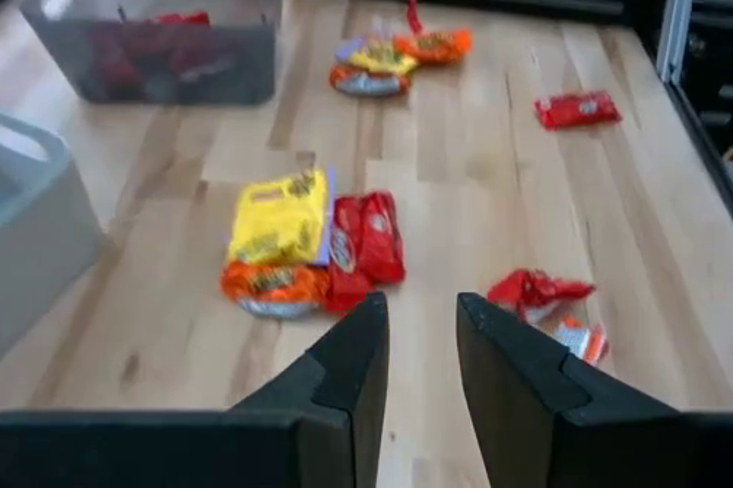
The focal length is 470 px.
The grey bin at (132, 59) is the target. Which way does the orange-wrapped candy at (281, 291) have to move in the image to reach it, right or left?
Left.
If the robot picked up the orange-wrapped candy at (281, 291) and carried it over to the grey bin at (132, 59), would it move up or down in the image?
Up.
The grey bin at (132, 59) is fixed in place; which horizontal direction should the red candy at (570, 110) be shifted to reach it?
Left.
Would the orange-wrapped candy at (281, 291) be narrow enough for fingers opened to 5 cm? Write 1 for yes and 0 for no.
1
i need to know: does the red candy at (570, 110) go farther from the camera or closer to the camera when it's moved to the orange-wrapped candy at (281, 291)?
Closer.
